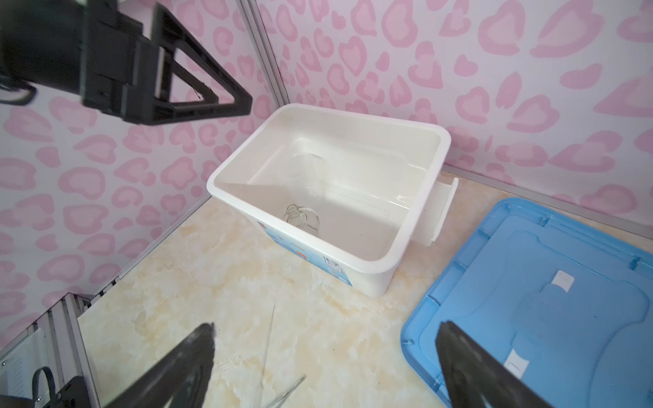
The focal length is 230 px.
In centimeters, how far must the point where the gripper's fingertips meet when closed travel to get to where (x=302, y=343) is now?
31.5

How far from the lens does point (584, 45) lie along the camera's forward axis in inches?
11.36

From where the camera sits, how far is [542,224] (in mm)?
381

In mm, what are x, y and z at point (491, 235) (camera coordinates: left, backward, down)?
(-284, -388, 48)

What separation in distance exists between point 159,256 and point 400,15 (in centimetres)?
68.8

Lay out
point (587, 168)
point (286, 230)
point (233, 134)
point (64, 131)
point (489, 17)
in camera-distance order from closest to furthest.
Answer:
point (286, 230), point (489, 17), point (587, 168), point (64, 131), point (233, 134)

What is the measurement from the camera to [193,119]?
16.3 centimetres

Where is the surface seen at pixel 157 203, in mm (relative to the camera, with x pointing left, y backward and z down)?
(448, -612, -3)

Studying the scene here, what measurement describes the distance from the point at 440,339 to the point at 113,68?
8.60 inches

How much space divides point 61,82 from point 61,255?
577mm

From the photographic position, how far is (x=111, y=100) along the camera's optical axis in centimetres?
14.0

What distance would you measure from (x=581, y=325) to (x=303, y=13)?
706 millimetres

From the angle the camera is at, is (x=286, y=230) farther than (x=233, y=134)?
No

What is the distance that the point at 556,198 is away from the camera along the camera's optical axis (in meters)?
0.423

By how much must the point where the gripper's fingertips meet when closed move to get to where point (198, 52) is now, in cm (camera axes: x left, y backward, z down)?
(8.5, -6.1, -14.8)

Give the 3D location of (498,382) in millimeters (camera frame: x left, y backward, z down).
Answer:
(-48, -63, 46)

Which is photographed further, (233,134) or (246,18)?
(233,134)

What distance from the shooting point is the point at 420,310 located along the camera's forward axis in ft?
1.146

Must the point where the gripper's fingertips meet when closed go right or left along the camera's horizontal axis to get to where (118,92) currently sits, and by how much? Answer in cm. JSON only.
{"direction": "left", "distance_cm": 12.6}

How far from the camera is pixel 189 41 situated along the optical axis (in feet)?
0.488

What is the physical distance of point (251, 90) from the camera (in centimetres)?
68.7

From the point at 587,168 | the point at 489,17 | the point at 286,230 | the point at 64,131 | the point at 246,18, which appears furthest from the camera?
the point at 246,18

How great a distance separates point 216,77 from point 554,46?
0.425m

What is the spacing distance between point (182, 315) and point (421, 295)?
0.439 metres

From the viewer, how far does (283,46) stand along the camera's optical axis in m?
0.617

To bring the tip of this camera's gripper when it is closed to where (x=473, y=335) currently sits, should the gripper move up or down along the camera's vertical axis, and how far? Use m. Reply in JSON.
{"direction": "down", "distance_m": 0.118}

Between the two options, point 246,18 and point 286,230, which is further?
point 246,18
